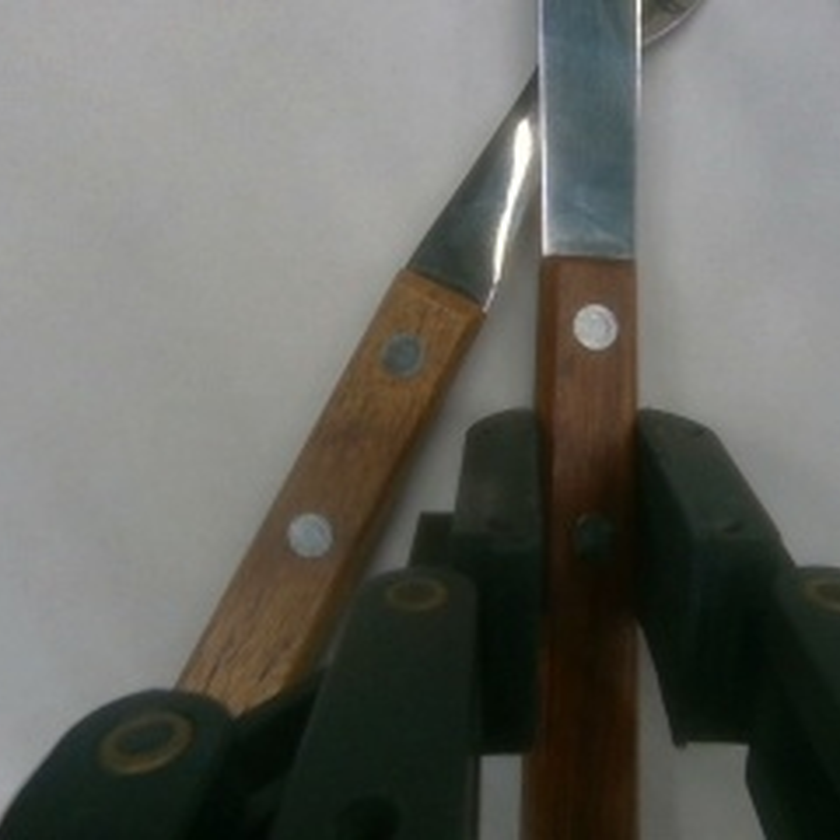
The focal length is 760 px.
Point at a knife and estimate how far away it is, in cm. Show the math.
Location: (586, 435)
Opposite edges: (540, 420), (635, 420)
Span in the image = 635 - 540 = 95 px
Physical span: about 1.1 cm
Depth = focal length * physical span / span in the image = 760 * 1.1 / 95 = 8.8 cm
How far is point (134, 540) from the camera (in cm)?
11.5
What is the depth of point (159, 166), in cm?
11.7
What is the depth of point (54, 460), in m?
0.116
